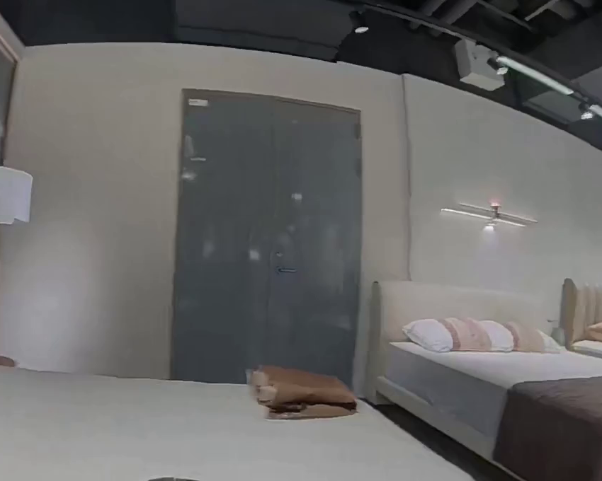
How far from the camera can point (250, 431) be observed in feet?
2.829

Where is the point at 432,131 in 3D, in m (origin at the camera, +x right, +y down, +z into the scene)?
(1.211, -0.983, 3.541)

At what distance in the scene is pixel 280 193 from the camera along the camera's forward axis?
308.9 cm

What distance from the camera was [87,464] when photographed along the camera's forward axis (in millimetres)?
557

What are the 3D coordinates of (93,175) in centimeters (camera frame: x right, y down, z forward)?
(-148.5, -52.4, 268.5)

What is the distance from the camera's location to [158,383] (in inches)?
46.30

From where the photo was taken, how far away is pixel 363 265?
322.6cm

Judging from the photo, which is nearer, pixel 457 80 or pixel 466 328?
pixel 466 328

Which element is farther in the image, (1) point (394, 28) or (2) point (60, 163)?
(1) point (394, 28)

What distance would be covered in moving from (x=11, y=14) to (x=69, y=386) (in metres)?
3.509

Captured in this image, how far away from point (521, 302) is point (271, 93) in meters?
2.817

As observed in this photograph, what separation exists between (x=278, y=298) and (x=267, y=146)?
116.0cm

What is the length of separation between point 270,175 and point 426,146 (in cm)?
144.7

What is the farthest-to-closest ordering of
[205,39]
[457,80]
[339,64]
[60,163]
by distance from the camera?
1. [457,80]
2. [339,64]
3. [205,39]
4. [60,163]

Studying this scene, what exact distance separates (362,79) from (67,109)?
243.4cm

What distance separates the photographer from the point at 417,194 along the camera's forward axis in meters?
3.420

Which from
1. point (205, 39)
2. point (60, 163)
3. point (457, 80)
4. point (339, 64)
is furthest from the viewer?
point (457, 80)

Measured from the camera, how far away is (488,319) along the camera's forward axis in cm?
319.1

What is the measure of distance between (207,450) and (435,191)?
10.489ft

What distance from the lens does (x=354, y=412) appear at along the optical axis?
107.5 cm

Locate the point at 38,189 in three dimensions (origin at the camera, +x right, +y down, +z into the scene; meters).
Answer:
(-1.899, -0.452, 2.546)

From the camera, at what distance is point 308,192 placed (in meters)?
3.152

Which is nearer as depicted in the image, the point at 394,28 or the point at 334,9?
the point at 334,9
